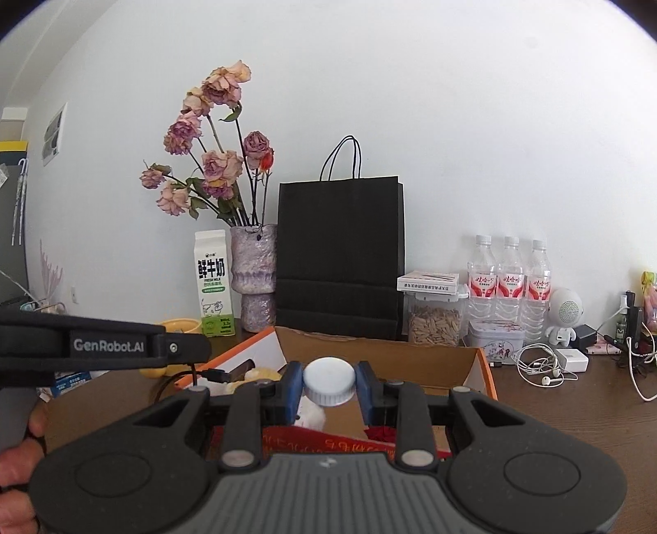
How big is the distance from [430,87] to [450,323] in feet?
1.67

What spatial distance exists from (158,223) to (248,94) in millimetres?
494

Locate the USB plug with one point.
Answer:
[216,374]

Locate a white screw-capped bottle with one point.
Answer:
(329, 380)

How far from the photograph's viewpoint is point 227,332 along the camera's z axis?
65.0cm

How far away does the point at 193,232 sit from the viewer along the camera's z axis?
0.81m

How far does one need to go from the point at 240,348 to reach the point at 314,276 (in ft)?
0.79

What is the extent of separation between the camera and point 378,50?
0.55 meters

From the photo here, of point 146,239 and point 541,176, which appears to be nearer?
point 541,176

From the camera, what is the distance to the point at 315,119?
2.085 feet

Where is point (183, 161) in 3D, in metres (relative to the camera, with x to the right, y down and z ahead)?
(-0.440, -0.408, 0.785)

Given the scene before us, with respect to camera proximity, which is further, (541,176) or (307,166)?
(307,166)

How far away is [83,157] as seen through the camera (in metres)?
0.99

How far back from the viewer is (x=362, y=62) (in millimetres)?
566

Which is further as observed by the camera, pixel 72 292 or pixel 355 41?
pixel 72 292

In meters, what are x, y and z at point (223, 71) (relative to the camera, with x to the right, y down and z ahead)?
(-0.169, -0.359, 0.369)

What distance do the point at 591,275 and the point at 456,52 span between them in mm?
589

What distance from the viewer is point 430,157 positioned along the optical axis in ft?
1.88

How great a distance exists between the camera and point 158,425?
0.235ft
